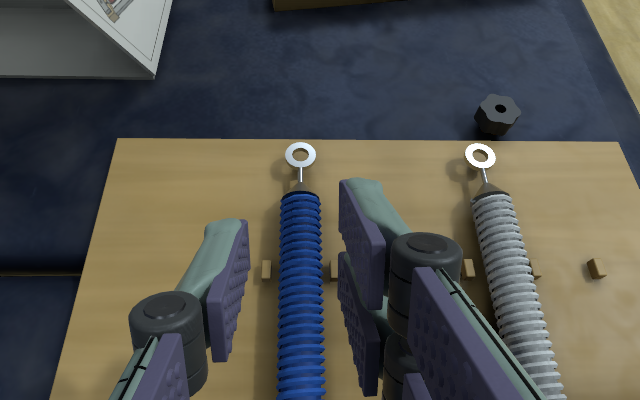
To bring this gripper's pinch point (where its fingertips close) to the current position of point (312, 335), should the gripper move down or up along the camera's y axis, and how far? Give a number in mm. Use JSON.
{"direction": "down", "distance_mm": 51}

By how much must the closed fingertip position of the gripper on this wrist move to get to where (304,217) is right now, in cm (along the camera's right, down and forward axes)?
(-0.2, -1.0, 13.1)

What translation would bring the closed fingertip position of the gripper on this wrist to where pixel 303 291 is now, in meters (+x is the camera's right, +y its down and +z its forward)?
(-0.002, 0.031, 0.110)

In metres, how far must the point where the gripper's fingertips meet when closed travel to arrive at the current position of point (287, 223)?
0.132

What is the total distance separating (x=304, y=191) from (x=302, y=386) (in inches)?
4.44

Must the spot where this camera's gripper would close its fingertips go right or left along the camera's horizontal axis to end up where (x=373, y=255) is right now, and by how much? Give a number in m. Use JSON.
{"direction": "right", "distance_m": 0.020}

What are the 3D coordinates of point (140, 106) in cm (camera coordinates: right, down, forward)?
(-14.2, -7.4, 33.9)

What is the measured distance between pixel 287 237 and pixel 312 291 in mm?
36

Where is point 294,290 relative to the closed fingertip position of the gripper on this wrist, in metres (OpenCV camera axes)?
(-0.007, 0.030, 0.109)

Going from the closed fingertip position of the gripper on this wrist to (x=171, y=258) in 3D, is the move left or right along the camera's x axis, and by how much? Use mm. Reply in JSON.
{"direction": "left", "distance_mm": 86}

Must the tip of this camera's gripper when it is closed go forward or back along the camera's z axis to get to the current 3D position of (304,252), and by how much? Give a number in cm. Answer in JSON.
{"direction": "forward", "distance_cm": 11.9}

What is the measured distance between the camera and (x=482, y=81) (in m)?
0.368

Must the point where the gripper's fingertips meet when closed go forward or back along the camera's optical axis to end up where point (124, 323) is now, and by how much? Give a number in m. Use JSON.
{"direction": "forward", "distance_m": 0.120}

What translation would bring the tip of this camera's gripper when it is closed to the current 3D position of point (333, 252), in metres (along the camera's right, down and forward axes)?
(0.016, 0.013, 0.147)

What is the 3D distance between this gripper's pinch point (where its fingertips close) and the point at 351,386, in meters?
0.139

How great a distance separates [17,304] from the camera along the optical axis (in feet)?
0.855

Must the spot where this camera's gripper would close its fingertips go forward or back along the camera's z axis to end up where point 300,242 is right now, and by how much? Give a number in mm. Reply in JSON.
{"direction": "forward", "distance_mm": 122}

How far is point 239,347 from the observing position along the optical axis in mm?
245

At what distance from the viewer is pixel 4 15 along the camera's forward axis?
1.244 feet
